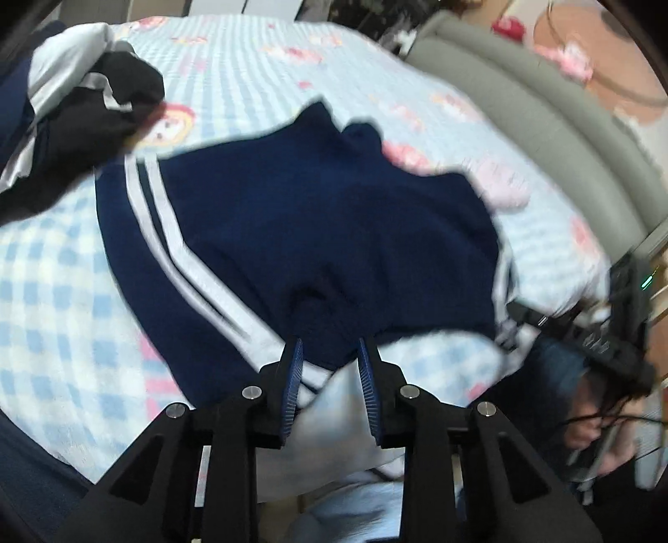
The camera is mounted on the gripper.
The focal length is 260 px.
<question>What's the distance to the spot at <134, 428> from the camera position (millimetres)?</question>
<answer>106 millimetres</answer>
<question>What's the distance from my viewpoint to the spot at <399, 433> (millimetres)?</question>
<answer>60 millimetres</answer>
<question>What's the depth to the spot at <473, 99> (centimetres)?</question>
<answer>75.7 centimetres</answer>
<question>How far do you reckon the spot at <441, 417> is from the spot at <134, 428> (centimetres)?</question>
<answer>17.3 centimetres</answer>
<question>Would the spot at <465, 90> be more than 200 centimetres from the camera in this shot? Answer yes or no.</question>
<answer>no</answer>
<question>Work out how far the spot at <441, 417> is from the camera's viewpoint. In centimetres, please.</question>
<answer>5.9 centimetres</answer>
